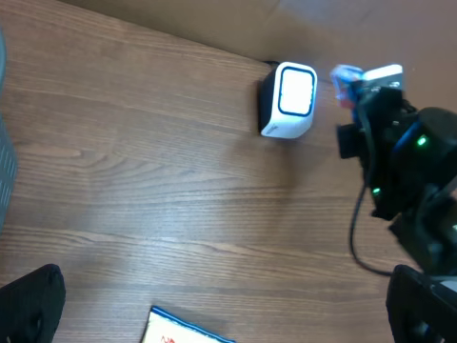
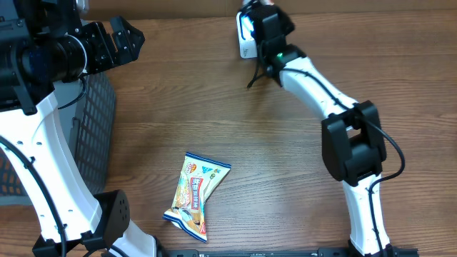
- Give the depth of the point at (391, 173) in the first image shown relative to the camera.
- around 35.8 centimeters
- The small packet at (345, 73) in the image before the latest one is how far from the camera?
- around 43.4 centimeters
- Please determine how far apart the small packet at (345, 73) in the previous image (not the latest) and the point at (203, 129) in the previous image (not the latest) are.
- around 25.3 centimeters
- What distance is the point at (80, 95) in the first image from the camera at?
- around 49.0 centimeters
